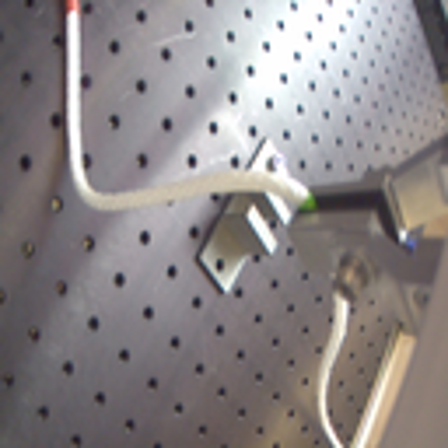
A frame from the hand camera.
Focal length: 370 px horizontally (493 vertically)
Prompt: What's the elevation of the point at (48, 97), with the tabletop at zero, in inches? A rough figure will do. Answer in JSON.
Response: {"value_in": 0}

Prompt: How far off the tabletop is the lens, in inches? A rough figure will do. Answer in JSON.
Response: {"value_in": 8}

